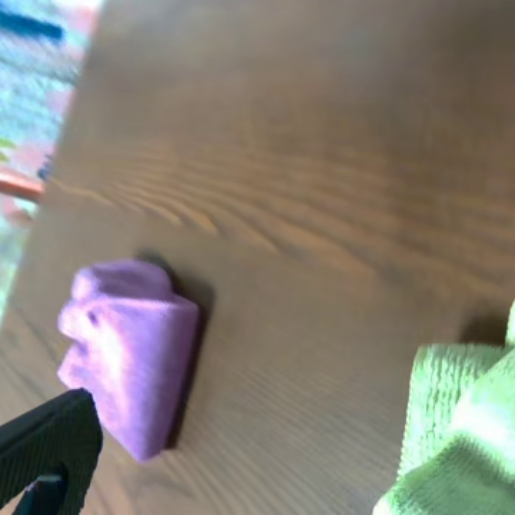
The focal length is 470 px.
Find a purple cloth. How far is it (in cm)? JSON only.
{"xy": [128, 321], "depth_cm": 33.9}
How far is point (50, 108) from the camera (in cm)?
90.7
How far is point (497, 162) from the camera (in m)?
0.225
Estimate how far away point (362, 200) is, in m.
0.277
